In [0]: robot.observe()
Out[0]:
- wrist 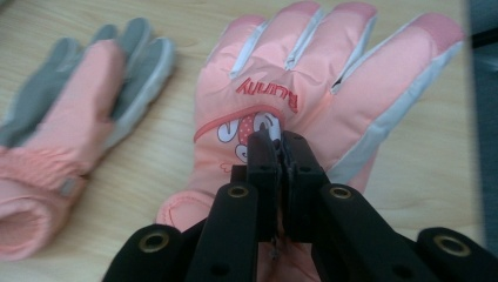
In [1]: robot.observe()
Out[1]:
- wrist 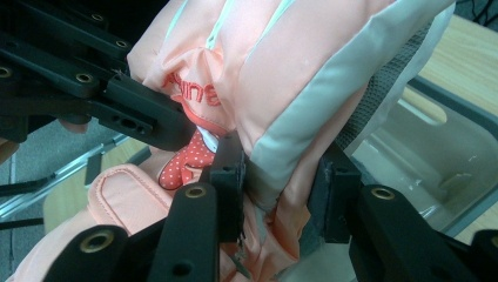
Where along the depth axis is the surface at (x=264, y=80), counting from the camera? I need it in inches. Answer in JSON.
{"value_in": 2.8}

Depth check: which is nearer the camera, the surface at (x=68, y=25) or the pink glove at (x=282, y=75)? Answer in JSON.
{"value": "pink glove at (x=282, y=75)"}

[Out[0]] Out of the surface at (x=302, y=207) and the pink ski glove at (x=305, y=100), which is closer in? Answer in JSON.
{"value": "surface at (x=302, y=207)"}

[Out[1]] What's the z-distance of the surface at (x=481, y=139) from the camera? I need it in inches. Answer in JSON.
{"value_in": 7.2}

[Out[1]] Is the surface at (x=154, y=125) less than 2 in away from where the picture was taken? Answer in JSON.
{"value": false}

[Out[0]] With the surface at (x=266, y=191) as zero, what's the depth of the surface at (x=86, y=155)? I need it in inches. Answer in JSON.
{"value_in": 4.2}

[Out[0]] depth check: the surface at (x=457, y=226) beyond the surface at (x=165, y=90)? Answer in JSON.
{"value": false}

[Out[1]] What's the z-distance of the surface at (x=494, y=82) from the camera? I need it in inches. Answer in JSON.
{"value_in": 10.9}

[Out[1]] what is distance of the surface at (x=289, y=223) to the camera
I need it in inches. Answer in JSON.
{"value_in": 3.7}

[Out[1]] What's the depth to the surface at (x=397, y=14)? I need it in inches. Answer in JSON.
{"value_in": 2.3}

